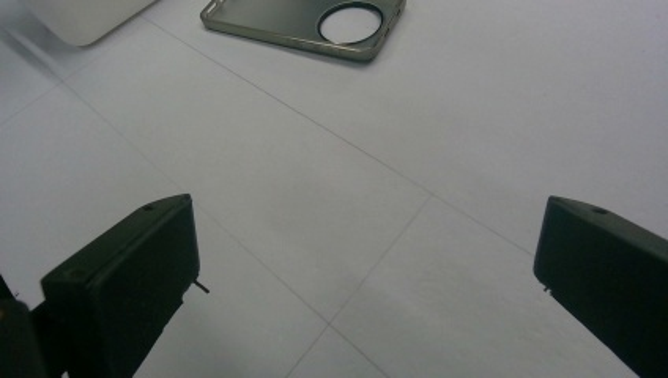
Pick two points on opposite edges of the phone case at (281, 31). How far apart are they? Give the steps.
Physical size ≈ 14.5 cm
Endpoints: (219, 31), (389, 31)
Size in pixels = 389 - 219 = 170 px
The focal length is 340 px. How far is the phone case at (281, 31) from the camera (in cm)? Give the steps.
Distance from the camera = focal length × physical size / size in pixels = 340 × 14.5 / 170 = 29.0 cm
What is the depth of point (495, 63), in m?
0.242
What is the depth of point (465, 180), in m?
0.203
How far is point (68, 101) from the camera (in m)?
0.279
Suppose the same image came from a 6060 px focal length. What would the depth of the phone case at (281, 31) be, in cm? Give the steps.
Distance from the camera = focal length × physical size / size in pixels = 6060 × 14.5 / 170 = 516.9 cm
